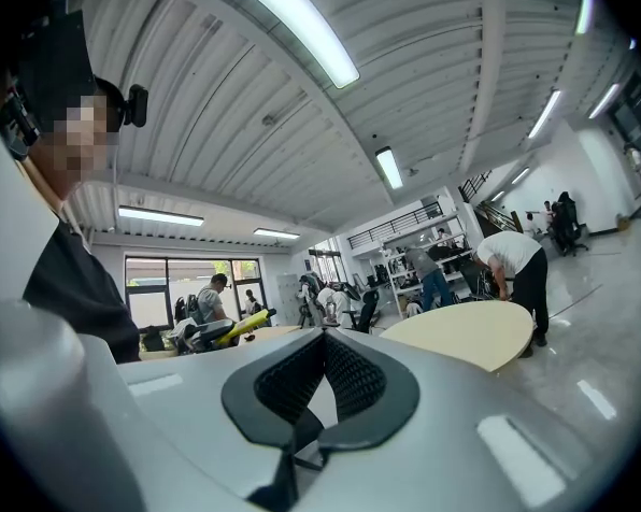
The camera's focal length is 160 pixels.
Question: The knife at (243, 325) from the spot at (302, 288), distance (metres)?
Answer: Approximately 4.409 metres

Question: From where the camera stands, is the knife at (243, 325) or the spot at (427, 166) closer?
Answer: The knife at (243, 325)

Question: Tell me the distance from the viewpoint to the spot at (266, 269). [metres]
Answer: Approximately 4.685 metres

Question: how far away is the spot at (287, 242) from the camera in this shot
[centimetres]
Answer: Approximately 495.8 centimetres

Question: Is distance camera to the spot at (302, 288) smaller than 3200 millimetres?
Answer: No

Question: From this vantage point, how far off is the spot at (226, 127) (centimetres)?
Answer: Approximately 119.0 centimetres

